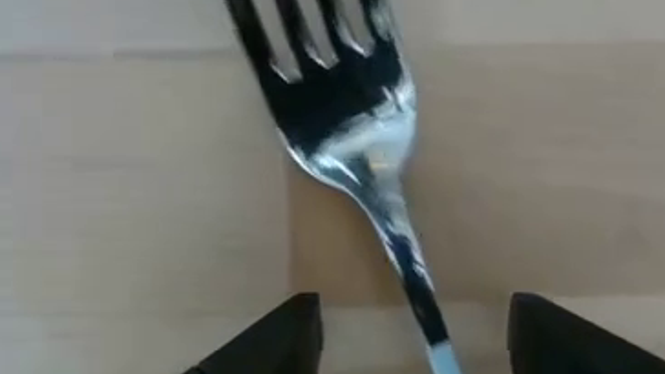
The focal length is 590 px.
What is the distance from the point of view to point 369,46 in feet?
0.357

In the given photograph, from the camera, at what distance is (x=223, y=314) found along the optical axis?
111 millimetres

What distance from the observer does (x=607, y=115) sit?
0.113 meters

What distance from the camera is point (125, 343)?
0.111 meters

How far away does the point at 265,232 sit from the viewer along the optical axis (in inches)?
4.38

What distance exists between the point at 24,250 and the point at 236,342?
2.07 inches

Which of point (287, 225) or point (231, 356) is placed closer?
point (231, 356)

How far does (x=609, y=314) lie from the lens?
11.5 cm

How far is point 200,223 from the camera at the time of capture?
0.111 meters

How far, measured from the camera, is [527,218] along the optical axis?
0.372ft

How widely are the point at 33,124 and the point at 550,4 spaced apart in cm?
9.9

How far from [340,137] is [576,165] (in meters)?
0.046

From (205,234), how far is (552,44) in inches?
2.94

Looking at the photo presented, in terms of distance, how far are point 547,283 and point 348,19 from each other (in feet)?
0.207

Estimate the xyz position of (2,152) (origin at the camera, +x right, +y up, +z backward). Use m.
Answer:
(-0.060, 0.006, -0.109)

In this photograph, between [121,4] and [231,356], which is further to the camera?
[121,4]

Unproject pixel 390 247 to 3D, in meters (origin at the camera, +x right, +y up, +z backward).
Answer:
(0.011, -0.011, -0.109)

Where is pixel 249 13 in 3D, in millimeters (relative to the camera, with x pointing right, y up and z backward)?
(-15, 31, -109)

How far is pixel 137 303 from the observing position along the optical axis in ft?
0.363

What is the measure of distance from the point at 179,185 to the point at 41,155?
26 millimetres

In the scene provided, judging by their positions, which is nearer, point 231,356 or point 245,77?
point 231,356
